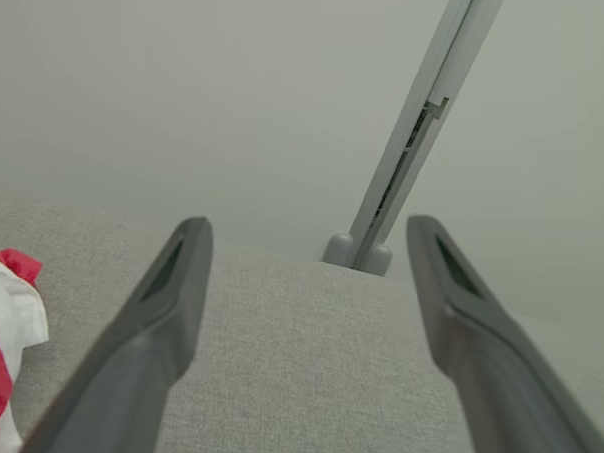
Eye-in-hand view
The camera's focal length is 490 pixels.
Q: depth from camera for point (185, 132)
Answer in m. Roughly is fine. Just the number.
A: 0.71
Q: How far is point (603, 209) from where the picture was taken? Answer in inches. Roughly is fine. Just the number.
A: 32
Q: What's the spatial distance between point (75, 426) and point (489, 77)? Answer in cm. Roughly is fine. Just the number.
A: 74
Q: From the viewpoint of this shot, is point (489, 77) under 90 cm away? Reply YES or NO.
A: YES.
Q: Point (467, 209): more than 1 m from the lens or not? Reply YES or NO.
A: NO.
